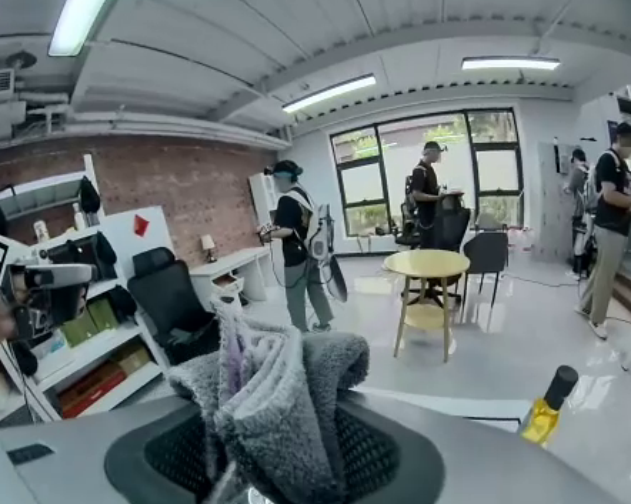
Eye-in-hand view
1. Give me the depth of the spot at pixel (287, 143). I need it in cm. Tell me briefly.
The estimated depth of the spot at pixel (287, 143) from the camera is 432.4 centimetres.
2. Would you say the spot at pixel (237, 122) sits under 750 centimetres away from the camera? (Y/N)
Y.
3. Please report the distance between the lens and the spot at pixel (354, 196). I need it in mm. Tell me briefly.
Relative to the camera, the spot at pixel (354, 196) sits at a depth of 4768 millimetres.
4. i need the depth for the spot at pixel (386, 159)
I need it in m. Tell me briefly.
The distance from the camera to the spot at pixel (386, 159) is 4.330 metres.
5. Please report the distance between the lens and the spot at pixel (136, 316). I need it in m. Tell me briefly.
The spot at pixel (136, 316) sits 1.315 metres from the camera.
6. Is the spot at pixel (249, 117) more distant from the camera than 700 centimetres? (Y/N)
N.
